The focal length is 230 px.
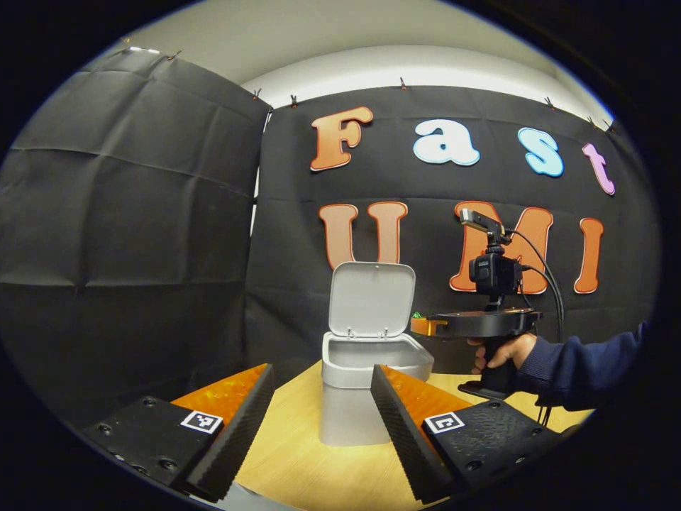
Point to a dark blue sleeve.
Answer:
[583,369]

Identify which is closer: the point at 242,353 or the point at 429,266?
the point at 429,266

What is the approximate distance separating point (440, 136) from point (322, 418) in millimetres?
1070

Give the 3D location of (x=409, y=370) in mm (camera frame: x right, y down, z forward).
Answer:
(130, 234, 349)

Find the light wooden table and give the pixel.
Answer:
(306, 454)

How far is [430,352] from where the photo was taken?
755 millimetres

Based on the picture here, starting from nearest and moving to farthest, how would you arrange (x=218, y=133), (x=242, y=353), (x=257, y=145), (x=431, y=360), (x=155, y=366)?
(x=431, y=360)
(x=155, y=366)
(x=218, y=133)
(x=242, y=353)
(x=257, y=145)

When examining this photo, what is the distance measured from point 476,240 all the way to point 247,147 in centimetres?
103.7

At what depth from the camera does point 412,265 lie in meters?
0.751

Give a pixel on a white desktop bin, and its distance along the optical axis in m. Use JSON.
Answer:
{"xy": [355, 415], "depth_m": 0.345}

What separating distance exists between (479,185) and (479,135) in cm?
26.0

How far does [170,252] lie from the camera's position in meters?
0.565

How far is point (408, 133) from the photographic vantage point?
76.5 centimetres

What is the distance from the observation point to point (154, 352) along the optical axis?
45.8 centimetres

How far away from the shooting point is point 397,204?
709 mm

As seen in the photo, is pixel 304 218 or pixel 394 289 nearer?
pixel 394 289

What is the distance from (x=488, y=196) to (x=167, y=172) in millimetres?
1065

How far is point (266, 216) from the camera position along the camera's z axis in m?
0.927

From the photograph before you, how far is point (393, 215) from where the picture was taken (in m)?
0.725

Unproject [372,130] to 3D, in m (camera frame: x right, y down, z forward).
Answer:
(0.146, -0.598, 0.825)
